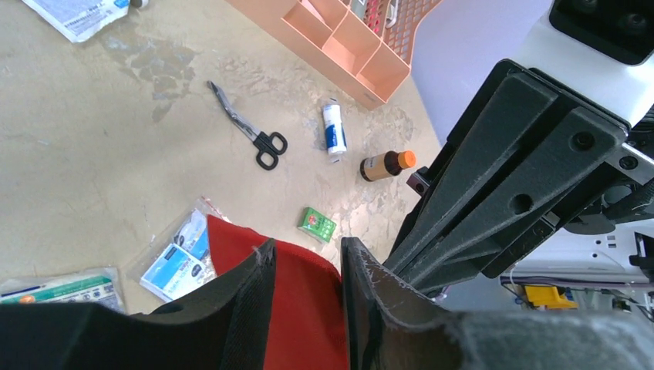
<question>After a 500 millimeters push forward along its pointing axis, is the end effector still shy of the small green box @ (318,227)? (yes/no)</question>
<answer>no</answer>
